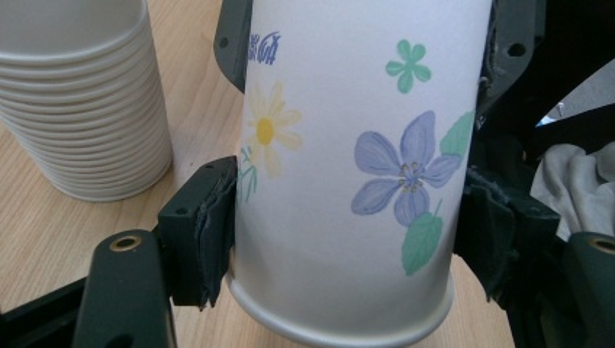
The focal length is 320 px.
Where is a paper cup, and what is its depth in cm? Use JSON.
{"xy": [361, 83], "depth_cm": 5.9}
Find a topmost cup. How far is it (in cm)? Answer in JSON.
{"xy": [45, 39], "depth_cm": 10.1}
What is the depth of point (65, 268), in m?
0.160
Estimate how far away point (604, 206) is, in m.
0.242
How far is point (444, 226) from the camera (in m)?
0.071
